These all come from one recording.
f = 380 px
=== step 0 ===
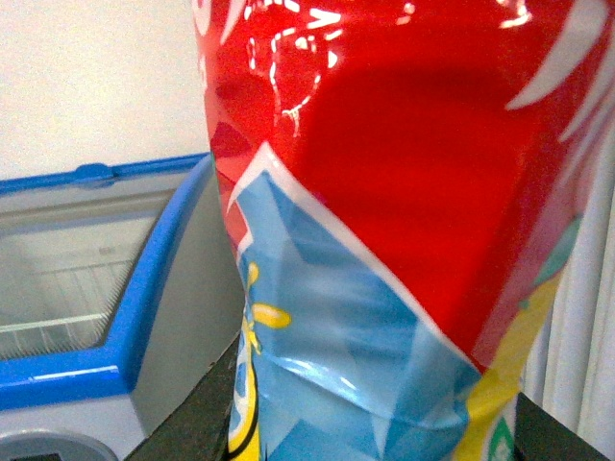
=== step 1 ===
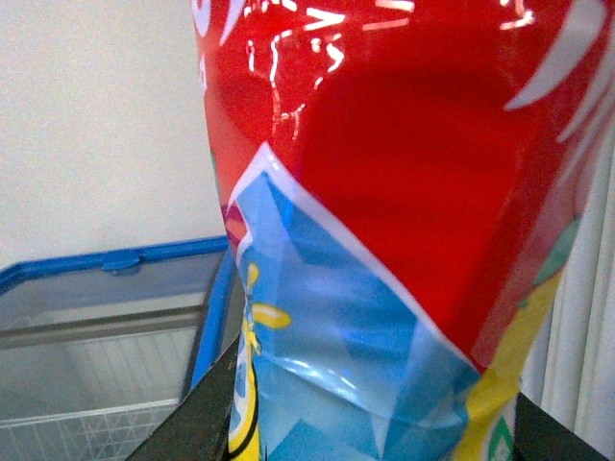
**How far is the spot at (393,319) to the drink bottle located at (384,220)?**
1.6 cm

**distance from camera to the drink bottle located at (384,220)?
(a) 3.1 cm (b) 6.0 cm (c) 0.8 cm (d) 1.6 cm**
(b) 6.0 cm

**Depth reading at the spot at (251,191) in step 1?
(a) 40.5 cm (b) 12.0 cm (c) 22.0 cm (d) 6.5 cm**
(d) 6.5 cm

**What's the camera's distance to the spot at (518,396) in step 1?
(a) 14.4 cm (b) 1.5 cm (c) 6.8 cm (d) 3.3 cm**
(c) 6.8 cm

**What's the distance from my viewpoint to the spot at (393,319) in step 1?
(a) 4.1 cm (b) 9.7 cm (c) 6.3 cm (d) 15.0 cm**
(c) 6.3 cm

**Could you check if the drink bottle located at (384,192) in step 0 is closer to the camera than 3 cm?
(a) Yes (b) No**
(b) No

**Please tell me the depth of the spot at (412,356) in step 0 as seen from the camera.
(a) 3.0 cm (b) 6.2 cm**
(b) 6.2 cm

